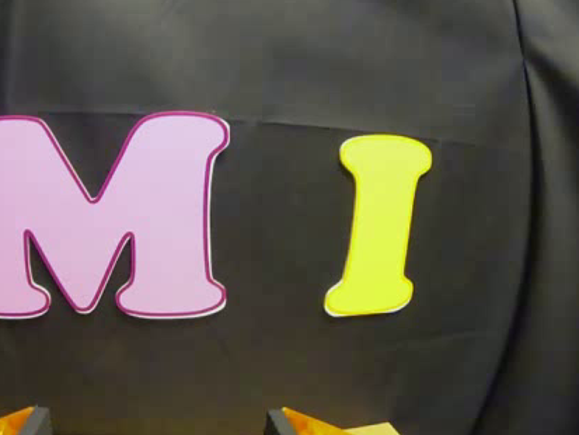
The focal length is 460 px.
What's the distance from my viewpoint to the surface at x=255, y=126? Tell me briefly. Looks like 60.4 centimetres.
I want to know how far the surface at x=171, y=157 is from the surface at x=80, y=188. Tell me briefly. My estimate is 12.8 centimetres.
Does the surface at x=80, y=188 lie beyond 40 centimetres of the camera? yes
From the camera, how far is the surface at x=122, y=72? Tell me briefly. About 53.2 centimetres.
